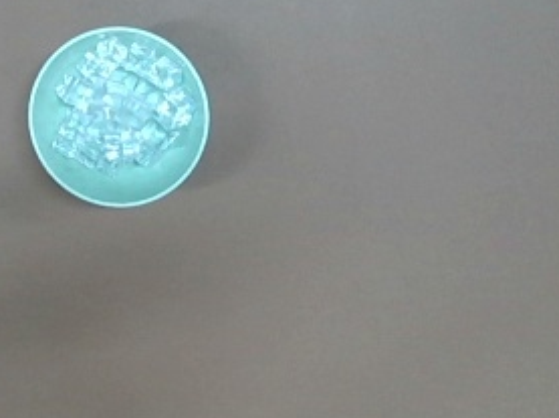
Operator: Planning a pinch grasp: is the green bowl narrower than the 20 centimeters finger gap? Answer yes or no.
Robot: Yes
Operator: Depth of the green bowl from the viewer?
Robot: 58.8 centimeters
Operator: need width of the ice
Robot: 9.8 centimeters
